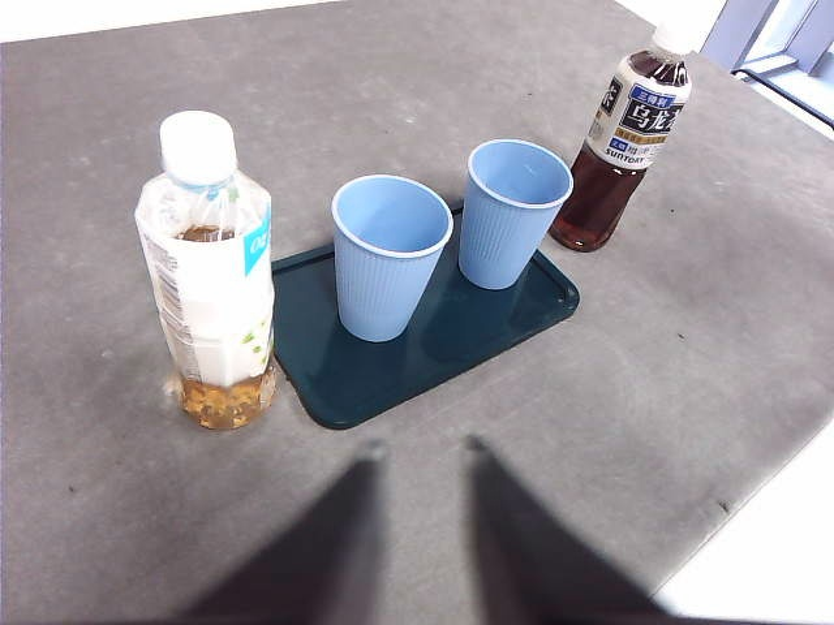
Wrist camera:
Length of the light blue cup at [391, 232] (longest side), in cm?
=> 12.2
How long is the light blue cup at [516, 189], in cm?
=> 12.0
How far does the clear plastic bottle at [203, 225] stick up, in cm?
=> 21.5
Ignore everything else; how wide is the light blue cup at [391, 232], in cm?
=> 7.0
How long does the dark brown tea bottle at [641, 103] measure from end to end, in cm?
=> 20.6
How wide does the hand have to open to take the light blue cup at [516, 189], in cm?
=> 7.1
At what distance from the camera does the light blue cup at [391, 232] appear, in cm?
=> 45.0
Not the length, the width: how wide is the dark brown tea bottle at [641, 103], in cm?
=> 5.8
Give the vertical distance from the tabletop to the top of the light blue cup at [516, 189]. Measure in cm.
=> 10.9
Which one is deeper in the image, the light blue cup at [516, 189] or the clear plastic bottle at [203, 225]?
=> light blue cup
